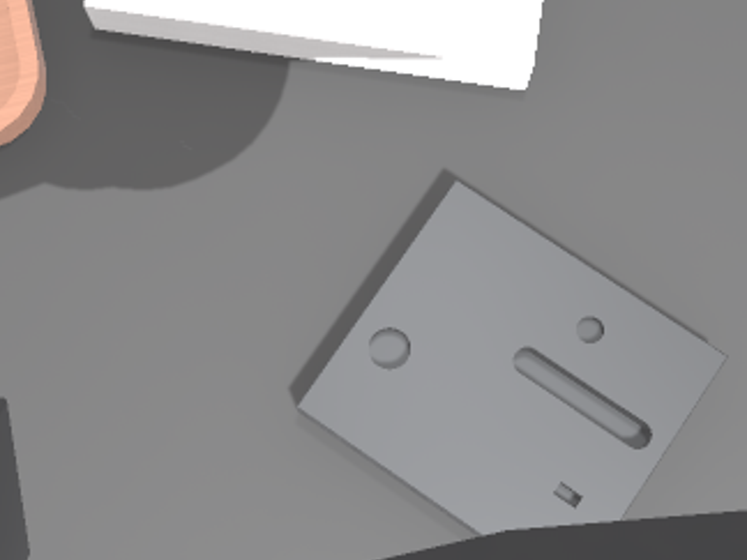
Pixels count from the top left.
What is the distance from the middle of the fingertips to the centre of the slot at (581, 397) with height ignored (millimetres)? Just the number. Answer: 69
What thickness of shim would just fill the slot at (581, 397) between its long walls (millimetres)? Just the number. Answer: 9
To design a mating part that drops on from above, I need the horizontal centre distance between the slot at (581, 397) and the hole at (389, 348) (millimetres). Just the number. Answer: 61
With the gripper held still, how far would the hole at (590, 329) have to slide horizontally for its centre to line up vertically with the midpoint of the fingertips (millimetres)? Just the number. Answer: 85
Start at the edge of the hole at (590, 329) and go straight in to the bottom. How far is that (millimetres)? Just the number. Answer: 4
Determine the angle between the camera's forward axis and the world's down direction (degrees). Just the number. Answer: 12
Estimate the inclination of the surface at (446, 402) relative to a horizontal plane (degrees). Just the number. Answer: 0
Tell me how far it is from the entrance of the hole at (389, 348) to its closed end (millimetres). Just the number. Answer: 5
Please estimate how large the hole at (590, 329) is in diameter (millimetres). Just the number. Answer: 9
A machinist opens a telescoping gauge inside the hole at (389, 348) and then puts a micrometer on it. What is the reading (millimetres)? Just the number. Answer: 13
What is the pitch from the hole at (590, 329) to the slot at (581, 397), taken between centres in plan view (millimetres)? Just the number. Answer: 21
